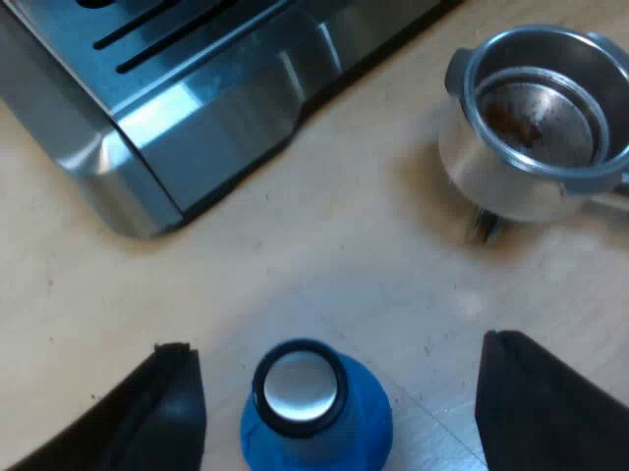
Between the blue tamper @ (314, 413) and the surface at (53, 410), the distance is 0.12 m.
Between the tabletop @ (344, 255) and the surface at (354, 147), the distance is 0.05 m.
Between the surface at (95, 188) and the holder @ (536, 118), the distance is 0.15 m.
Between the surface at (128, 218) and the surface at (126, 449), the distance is 0.15 m.
